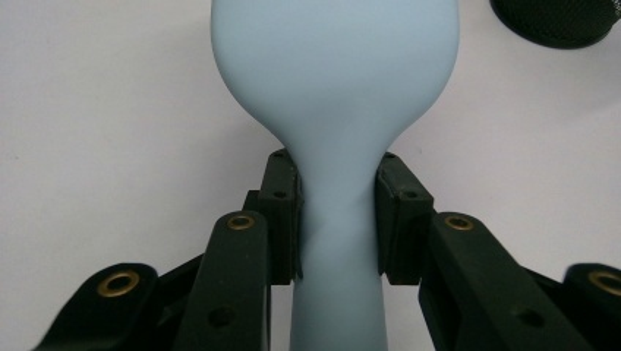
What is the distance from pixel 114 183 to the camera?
16.3 centimetres

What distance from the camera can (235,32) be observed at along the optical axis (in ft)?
0.249

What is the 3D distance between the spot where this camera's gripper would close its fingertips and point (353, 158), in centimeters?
2.7

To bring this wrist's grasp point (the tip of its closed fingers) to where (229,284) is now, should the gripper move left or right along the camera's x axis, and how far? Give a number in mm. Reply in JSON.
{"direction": "left", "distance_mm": 24}

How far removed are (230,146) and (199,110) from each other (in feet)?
0.102

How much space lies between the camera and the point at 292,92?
0.258 ft

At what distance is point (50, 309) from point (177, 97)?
121 millimetres

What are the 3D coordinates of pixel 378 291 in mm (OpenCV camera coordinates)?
(18, 31, 85)

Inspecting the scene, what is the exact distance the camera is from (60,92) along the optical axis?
185 millimetres

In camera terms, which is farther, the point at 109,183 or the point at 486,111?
the point at 486,111

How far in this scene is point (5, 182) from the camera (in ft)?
0.530

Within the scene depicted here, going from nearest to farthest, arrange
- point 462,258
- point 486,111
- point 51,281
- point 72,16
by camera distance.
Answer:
point 462,258 < point 51,281 < point 486,111 < point 72,16

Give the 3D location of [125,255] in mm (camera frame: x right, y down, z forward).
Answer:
(-87, 38, 149)

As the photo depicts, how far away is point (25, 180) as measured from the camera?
0.532 ft

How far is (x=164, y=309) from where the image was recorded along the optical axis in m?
0.064

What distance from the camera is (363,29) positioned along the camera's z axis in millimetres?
75

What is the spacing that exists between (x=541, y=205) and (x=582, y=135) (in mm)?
57

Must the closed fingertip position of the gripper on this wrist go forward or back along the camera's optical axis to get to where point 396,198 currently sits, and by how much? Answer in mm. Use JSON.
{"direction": "back", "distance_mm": 32}

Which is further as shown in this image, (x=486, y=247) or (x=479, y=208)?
(x=479, y=208)

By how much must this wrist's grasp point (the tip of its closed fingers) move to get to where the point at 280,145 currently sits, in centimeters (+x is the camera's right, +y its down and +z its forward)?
(-2.6, -1.9, 6.4)

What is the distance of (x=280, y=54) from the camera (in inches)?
2.99

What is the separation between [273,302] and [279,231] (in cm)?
7.9

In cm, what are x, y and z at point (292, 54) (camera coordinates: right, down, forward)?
(-0.4, -2.9, 7.6)

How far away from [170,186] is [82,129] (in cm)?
6.4

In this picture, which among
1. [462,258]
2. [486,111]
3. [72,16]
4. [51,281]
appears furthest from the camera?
[72,16]
